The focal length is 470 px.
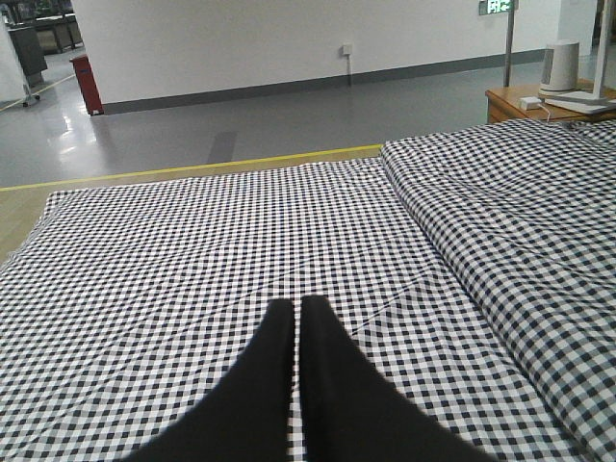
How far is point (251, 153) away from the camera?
3304mm

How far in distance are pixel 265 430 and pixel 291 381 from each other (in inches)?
0.69

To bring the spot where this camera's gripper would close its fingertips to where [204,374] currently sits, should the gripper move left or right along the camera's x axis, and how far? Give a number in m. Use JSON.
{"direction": "left", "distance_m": 0.145}

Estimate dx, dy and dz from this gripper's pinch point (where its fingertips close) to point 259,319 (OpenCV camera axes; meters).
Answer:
(-0.068, 0.164, 0.729)

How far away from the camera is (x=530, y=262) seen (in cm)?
76.6

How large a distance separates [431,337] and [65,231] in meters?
1.01

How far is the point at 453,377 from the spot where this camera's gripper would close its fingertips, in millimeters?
624

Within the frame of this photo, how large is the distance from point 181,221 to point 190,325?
0.45 metres

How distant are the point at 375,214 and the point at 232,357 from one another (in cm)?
52.1

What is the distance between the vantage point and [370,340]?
2.492ft

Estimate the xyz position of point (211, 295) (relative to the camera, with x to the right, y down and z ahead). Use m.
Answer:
(-0.169, 0.167, 0.937)

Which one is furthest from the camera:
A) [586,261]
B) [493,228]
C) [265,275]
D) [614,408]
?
[265,275]

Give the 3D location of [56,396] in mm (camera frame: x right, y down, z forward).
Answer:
(-373, 288, 744)

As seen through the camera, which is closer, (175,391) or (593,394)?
(593,394)

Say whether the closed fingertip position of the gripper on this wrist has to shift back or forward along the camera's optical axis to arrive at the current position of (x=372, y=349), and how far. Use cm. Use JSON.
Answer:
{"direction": "forward", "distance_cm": 62.1}

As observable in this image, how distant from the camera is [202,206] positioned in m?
1.33

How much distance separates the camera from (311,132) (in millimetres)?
3555

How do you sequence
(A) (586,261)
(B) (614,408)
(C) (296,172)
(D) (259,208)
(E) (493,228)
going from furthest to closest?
(C) (296,172) → (D) (259,208) → (E) (493,228) → (A) (586,261) → (B) (614,408)

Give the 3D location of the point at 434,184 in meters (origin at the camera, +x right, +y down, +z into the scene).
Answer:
(0.316, -0.060, 1.100)

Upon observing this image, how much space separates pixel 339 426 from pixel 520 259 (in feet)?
2.61

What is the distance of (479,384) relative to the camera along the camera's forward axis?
65.2cm

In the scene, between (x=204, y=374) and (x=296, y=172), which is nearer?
(x=204, y=374)

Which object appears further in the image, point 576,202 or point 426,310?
point 576,202

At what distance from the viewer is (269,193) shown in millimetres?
1342

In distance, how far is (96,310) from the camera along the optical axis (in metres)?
0.94

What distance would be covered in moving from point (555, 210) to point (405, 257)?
0.951 ft

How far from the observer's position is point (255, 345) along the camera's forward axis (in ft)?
0.30
